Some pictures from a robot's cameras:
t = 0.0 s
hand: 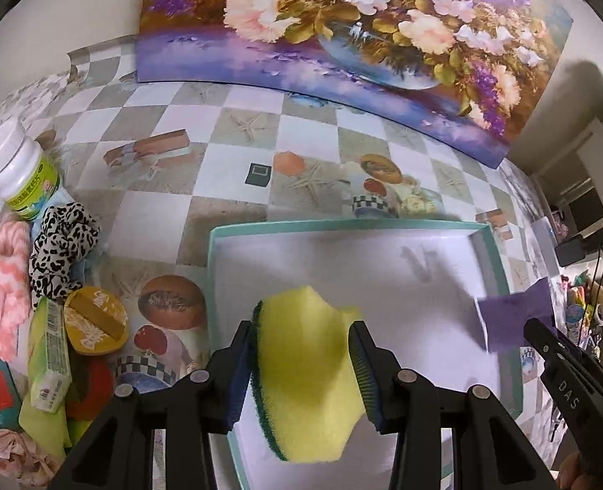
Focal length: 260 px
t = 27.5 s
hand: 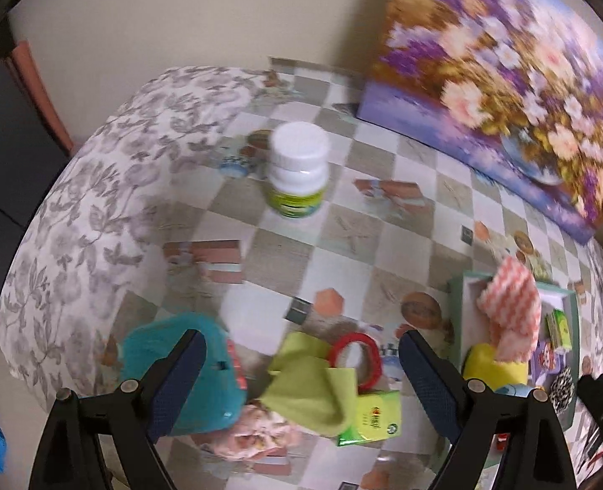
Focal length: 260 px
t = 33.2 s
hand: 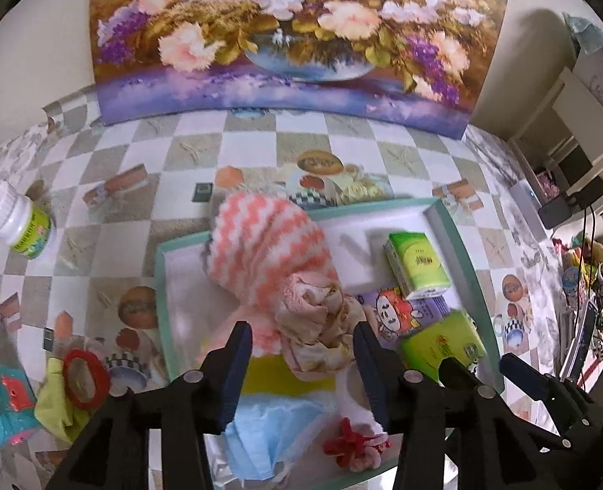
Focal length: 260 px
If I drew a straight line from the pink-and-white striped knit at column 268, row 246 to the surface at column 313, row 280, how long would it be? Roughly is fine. about 41 millimetres
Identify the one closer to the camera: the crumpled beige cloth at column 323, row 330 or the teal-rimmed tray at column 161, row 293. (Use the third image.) the crumpled beige cloth
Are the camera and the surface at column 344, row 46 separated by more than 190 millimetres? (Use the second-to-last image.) yes
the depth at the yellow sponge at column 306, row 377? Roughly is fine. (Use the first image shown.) about 99 millimetres
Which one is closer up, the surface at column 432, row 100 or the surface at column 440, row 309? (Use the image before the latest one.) the surface at column 440, row 309
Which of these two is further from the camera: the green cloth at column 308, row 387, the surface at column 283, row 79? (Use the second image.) the surface at column 283, row 79
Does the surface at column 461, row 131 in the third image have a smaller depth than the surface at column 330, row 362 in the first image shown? no
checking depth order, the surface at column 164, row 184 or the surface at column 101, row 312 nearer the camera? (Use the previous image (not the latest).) the surface at column 101, row 312
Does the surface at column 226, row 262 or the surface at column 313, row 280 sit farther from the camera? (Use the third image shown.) the surface at column 226, row 262
